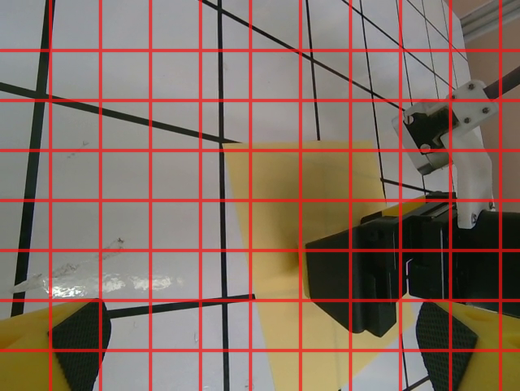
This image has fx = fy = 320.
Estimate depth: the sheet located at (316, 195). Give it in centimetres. I'd estimate 26.1 cm.
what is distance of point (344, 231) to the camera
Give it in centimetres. I'd say 17.4 cm.
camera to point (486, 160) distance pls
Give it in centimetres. I'd say 17.1 cm.
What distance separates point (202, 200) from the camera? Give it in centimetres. It's about 19.3 cm away.
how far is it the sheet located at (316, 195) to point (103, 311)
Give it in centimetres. approx 19.5 cm
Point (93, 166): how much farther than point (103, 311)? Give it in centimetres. 6.4 cm, approximately.
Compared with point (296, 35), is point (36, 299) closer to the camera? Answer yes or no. Yes
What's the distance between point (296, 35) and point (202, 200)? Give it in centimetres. roughly 18.5 cm
